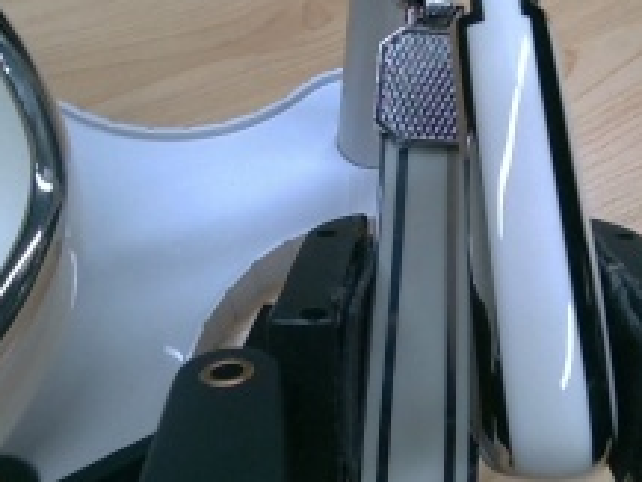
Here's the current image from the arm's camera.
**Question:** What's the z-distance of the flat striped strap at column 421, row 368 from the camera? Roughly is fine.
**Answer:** 8 centimeters.

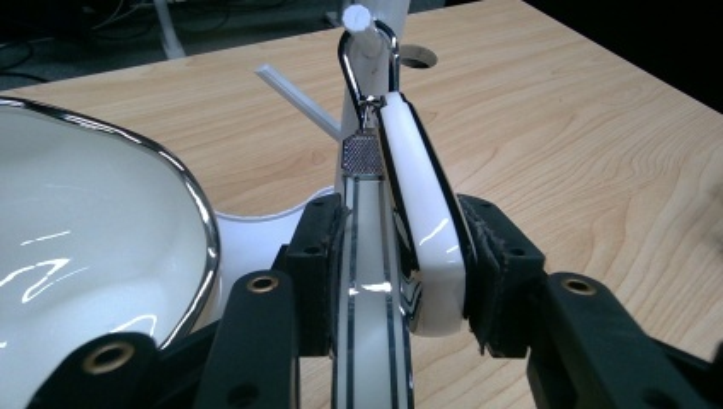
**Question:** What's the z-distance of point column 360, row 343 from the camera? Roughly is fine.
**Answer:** 8 centimeters.

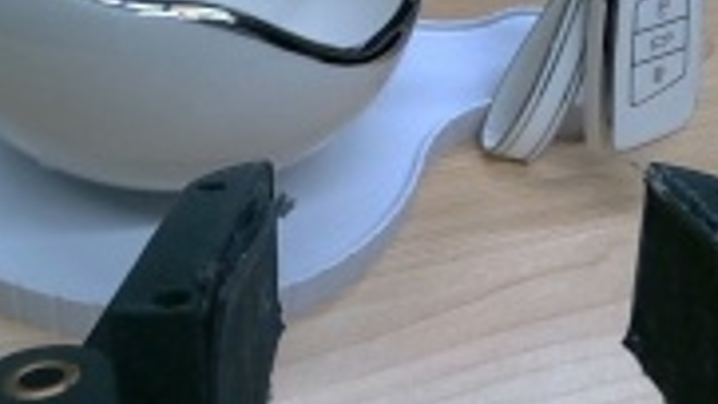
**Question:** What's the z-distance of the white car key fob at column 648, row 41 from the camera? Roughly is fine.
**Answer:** 26 centimeters.

